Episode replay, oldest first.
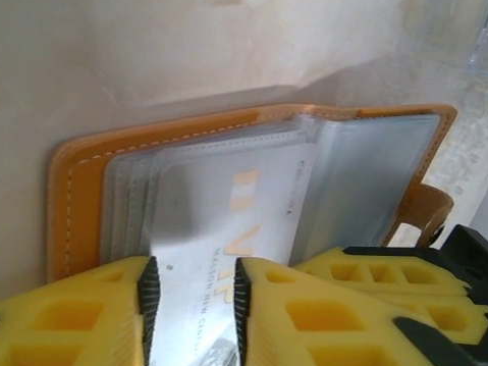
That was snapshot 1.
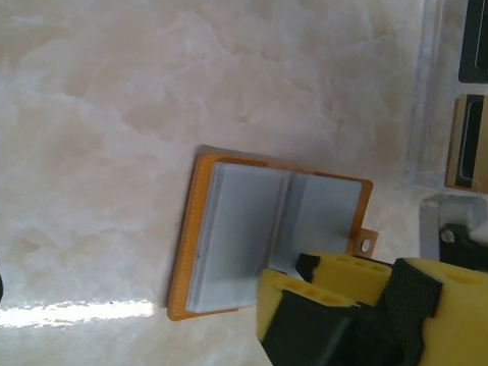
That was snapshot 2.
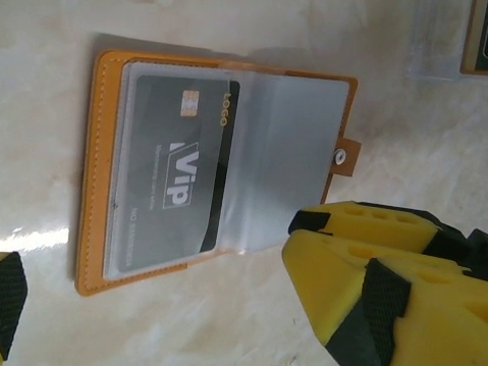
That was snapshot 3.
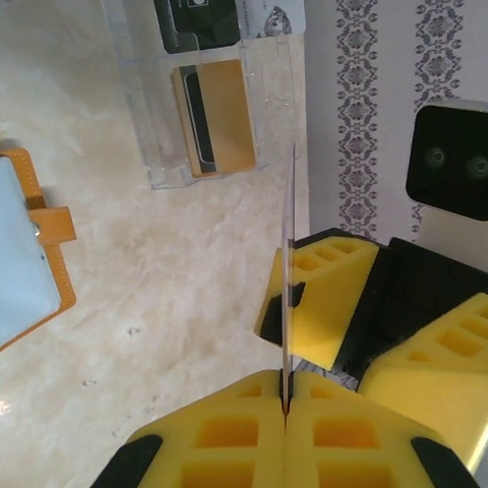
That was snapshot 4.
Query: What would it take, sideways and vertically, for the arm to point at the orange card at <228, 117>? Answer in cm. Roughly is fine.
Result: 5 cm left / 2 cm up
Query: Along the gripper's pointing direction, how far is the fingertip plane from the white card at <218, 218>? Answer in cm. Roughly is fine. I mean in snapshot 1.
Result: approx. 1 cm
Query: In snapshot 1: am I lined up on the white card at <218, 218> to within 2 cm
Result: yes
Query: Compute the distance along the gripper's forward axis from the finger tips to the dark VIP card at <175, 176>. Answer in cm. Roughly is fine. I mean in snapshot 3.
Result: approx. 8 cm
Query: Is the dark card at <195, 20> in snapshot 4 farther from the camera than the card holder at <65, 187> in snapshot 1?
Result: yes
